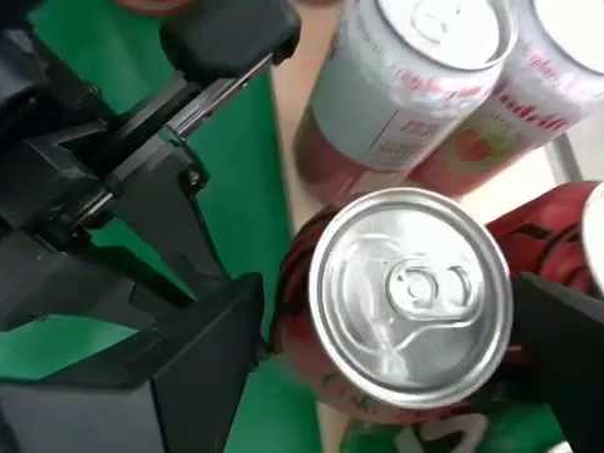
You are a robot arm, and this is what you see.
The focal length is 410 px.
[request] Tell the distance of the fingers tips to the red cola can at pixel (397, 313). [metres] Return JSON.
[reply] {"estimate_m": 0.022}
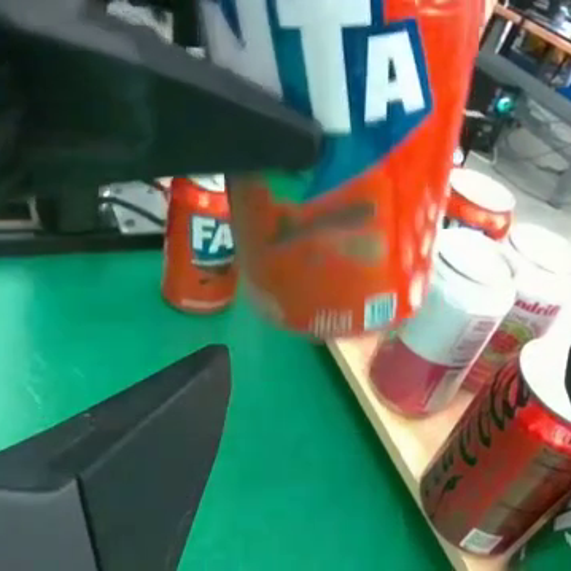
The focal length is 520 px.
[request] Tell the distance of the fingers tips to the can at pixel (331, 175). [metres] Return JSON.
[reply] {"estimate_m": 0.045}
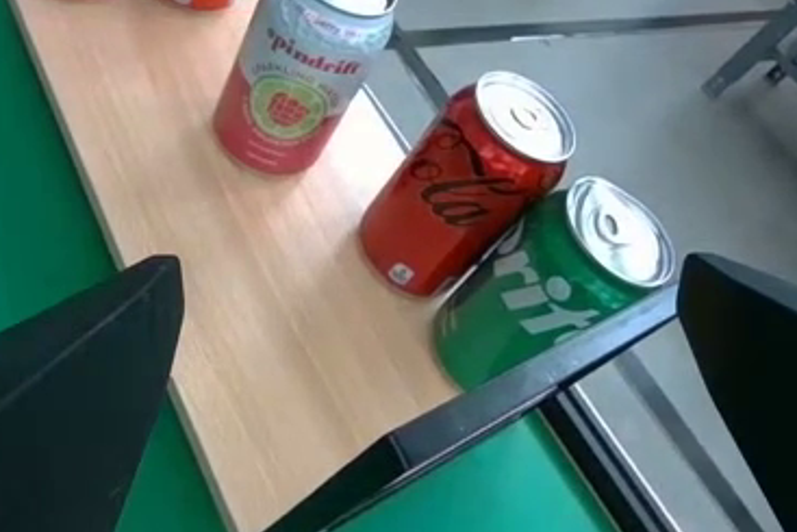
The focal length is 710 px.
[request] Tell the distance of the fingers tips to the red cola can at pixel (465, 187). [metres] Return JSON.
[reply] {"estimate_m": 0.219}
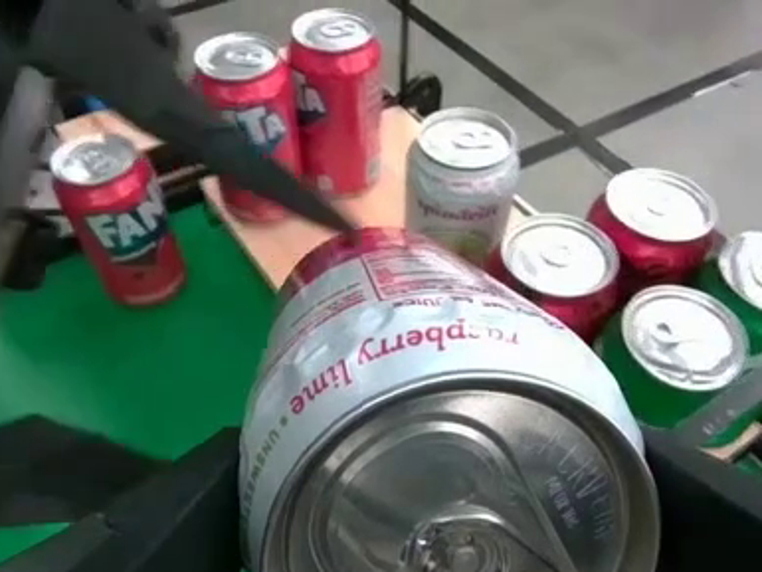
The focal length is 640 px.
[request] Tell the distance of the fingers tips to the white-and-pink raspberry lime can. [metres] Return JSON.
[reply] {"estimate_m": 0.027}
